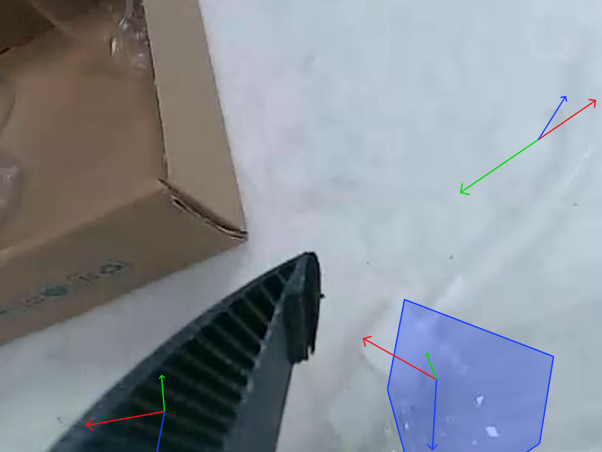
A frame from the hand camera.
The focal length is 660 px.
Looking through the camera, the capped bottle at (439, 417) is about 20cm away.
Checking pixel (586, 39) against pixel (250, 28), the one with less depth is pixel (586, 39).
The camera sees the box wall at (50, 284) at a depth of 23cm.
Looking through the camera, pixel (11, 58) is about 32cm away.
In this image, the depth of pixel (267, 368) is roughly 11cm.
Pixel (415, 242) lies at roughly 22cm from the camera.
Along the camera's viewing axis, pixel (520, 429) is 19cm out.
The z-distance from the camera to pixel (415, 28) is 25cm.
